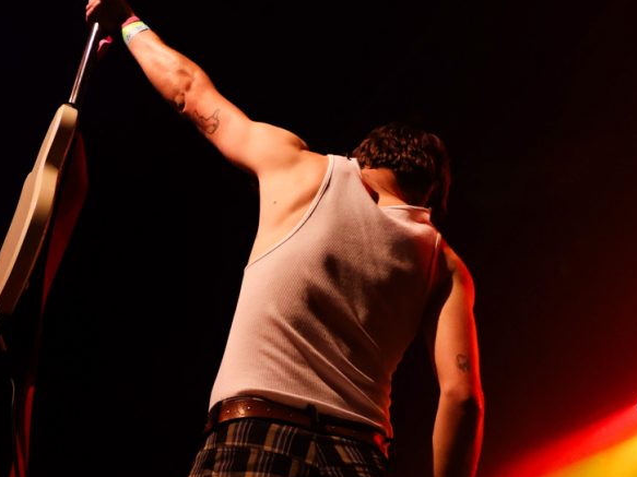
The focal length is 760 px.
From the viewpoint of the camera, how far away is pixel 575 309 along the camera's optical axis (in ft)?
21.4

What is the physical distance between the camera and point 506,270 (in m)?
6.32

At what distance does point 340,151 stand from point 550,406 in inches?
122

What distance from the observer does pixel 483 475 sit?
6.61 metres

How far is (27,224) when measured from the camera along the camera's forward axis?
1.19m

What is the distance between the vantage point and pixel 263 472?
1.04 metres

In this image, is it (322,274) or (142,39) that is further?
(142,39)

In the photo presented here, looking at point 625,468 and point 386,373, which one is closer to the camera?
point 386,373

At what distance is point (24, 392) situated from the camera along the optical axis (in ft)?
3.91

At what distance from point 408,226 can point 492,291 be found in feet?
16.8

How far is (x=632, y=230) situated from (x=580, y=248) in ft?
1.32

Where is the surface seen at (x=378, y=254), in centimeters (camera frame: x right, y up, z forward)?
(10, -3, 132)

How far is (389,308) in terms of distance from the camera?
1.33 metres

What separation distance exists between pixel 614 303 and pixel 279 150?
5.75 m

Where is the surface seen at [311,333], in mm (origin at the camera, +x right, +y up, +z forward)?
(-11, -153, 1203)

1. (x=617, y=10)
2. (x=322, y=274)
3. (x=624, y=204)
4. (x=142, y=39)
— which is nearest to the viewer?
(x=322, y=274)

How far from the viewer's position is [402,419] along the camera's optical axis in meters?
6.17

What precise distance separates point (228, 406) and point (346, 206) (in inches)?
16.1

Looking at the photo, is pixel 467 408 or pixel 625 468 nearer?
pixel 467 408

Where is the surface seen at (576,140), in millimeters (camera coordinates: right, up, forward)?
(1829, 686, 5572)

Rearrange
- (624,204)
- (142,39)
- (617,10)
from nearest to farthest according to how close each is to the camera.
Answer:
1. (142,39)
2. (617,10)
3. (624,204)

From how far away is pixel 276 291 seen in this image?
1224mm

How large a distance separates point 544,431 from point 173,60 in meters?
5.95
